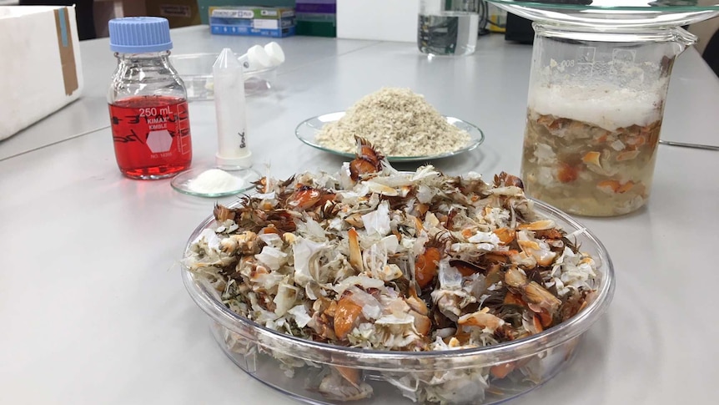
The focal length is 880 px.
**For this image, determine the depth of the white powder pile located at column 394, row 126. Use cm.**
81.8 centimeters

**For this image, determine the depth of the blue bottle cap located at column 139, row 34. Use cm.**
74.2 centimeters

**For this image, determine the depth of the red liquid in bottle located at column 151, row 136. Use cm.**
77.3 centimeters

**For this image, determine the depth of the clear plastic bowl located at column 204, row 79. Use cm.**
108.4 centimeters

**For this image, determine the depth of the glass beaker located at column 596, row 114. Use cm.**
68.4 centimeters

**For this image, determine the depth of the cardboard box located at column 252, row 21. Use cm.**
165.4 centimeters

